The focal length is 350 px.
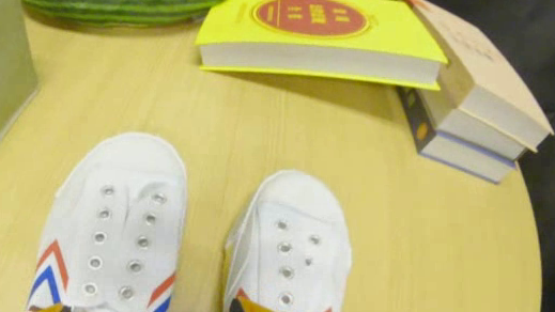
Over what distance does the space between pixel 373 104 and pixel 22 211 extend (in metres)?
0.411

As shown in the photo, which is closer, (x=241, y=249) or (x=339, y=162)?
(x=241, y=249)

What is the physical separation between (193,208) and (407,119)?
32.3cm

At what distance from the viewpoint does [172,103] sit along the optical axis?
0.320 m

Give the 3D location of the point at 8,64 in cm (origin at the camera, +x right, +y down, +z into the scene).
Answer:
(-21.3, -9.4, 21.1)

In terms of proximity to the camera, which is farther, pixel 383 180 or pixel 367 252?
pixel 383 180

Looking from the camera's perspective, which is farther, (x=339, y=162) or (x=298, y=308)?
(x=339, y=162)

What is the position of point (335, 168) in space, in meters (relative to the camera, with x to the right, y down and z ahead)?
(0.058, 0.013, 0.335)

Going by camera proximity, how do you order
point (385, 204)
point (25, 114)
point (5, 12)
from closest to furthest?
1. point (5, 12)
2. point (25, 114)
3. point (385, 204)

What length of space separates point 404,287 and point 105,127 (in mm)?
314

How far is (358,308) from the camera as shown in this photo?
0.795ft

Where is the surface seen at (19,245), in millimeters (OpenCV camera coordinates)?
(-171, 72, 180)

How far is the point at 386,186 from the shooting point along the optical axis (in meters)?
0.343

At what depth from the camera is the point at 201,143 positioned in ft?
0.974

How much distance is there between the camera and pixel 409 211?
0.332 metres

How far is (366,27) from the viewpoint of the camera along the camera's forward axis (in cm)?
36.5

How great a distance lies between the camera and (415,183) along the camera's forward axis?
362mm

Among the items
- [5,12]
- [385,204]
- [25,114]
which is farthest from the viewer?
[385,204]

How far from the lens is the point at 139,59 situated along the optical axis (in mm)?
353

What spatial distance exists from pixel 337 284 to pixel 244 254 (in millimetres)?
67

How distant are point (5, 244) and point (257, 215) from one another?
179 millimetres

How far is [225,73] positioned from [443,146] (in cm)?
27.8

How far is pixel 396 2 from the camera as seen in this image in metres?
0.430
